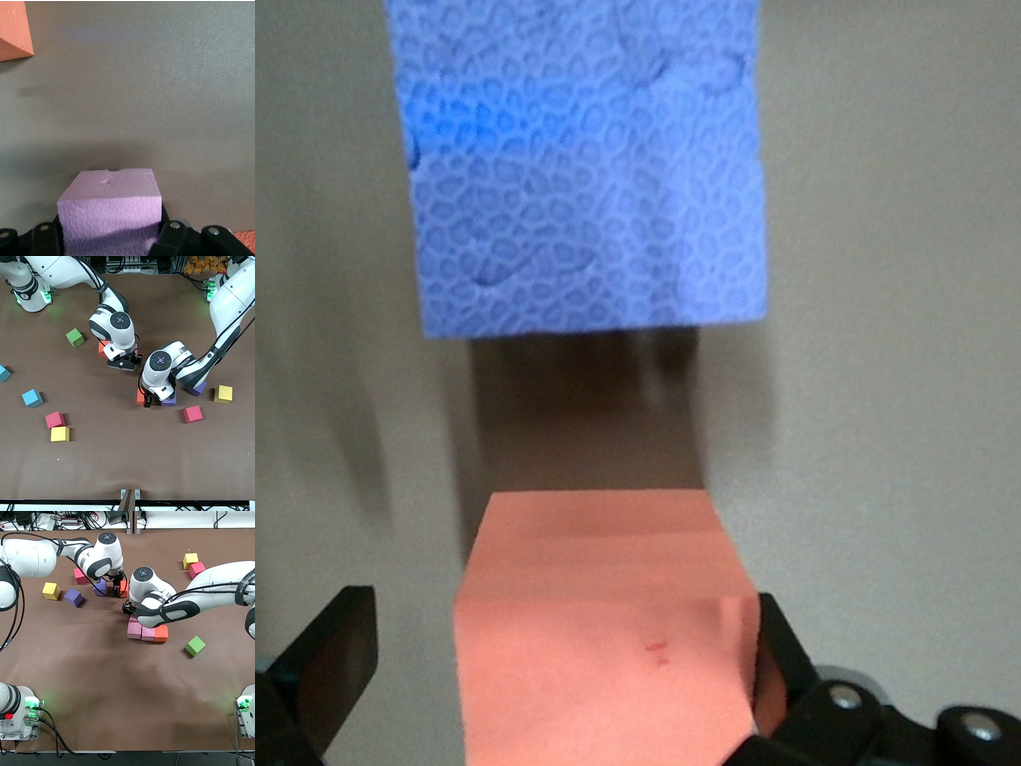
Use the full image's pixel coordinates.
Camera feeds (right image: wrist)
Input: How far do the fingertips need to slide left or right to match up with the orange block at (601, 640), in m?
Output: Looks like 0.011 m right.
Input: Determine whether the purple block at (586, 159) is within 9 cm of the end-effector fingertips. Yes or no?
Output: no
